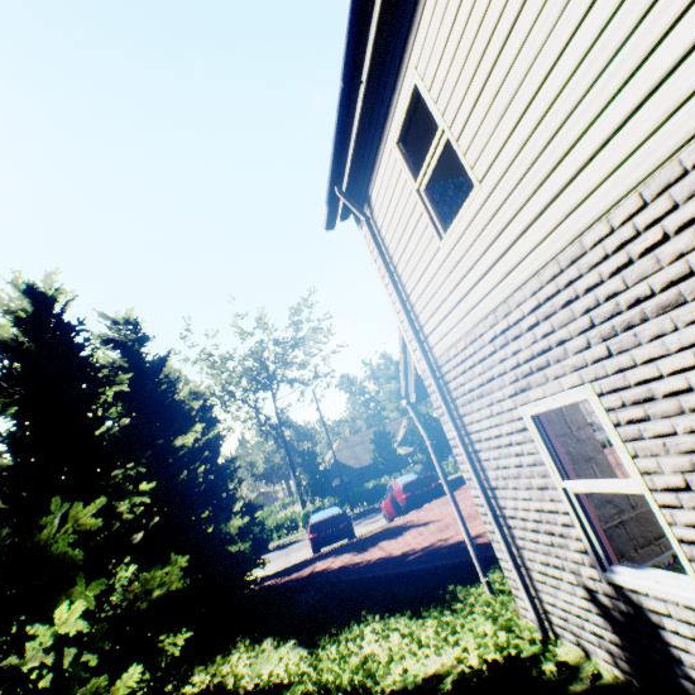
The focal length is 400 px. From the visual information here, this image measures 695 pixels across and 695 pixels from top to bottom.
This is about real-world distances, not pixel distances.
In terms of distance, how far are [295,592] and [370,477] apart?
4249 centimetres

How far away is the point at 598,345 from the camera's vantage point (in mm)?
2996

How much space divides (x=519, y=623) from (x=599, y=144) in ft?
18.9

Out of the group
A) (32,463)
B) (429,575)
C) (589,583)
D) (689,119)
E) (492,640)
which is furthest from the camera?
(429,575)

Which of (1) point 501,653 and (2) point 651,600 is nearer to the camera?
(2) point 651,600

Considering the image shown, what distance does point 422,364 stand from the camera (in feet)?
20.2

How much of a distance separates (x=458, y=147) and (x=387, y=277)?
251cm

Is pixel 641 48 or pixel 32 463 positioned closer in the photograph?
pixel 641 48

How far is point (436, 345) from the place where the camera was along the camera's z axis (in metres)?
5.51

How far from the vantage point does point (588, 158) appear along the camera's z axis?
2.61 meters

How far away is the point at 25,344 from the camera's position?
314 inches

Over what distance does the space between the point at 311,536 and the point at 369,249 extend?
1396cm

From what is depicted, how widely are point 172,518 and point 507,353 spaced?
12.4 metres

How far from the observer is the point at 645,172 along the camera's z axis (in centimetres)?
232

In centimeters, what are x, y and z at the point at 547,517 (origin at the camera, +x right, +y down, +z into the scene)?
(204, 172, 425)

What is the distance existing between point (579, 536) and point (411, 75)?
4837 millimetres

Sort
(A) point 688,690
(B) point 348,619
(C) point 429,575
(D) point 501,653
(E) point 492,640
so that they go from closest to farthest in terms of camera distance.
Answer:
(A) point 688,690, (D) point 501,653, (E) point 492,640, (B) point 348,619, (C) point 429,575

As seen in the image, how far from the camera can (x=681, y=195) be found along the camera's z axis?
2179 mm

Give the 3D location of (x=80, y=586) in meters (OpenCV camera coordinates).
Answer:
(-2.15, 1.92, 3.27)

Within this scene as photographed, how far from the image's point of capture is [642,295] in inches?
101

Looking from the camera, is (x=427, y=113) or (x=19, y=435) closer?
(x=427, y=113)

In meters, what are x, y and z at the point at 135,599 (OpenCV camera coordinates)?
(-4.08, 4.84, 7.88)

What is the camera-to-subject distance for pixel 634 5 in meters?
2.10
